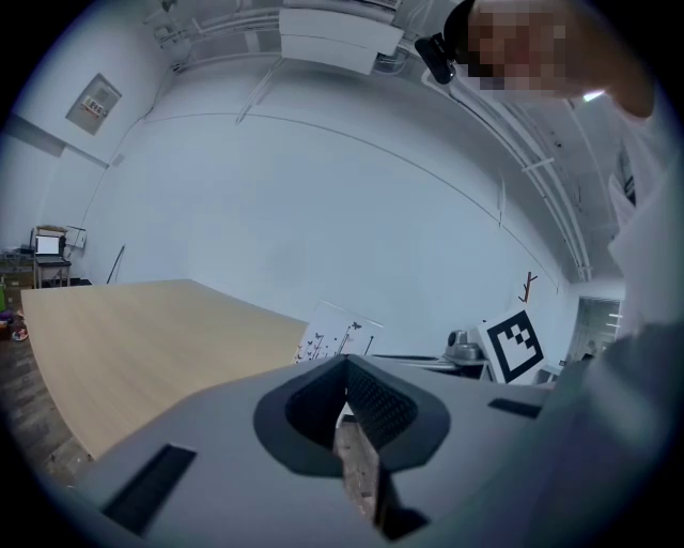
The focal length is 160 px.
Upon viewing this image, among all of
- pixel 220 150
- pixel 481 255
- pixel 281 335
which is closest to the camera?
pixel 281 335

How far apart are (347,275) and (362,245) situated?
0.213 m

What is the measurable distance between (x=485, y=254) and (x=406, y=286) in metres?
0.891

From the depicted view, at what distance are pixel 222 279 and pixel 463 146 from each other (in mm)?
2369

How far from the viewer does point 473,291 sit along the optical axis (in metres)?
1.153

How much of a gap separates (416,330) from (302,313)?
810 mm

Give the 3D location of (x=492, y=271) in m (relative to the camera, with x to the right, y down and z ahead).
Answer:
(1.390, -0.026, 1.182)

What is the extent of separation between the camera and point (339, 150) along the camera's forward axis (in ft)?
3.171

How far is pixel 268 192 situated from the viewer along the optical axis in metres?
0.917

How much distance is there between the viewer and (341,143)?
3.172 ft

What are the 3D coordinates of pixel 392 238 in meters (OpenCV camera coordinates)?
(0.335, -0.240, 1.035)

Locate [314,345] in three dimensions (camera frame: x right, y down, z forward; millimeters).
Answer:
(-36, 91, 196)

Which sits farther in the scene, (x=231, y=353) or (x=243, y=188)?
(x=243, y=188)

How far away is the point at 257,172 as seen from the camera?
0.899 meters

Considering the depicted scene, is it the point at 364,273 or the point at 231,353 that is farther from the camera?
the point at 364,273

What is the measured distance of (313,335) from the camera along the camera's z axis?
0.663 ft

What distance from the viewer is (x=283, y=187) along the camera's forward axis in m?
0.929

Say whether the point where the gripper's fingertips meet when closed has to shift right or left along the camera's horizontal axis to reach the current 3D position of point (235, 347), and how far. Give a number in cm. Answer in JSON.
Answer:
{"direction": "left", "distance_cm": 36.5}

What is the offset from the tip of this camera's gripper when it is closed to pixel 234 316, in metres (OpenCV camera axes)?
(-0.518, 0.146, 0.559)

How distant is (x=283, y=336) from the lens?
68.0 centimetres

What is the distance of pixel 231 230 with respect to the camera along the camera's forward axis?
0.893 metres

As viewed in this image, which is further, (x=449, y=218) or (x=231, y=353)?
(x=449, y=218)

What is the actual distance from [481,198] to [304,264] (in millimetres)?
1672

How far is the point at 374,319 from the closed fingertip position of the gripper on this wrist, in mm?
983

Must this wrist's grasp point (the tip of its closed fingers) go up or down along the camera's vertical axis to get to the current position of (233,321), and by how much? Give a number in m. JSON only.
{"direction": "down", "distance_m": 0.156}

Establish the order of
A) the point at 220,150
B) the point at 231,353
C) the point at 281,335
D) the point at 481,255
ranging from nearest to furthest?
the point at 231,353
the point at 281,335
the point at 220,150
the point at 481,255

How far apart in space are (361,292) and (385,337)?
367 mm
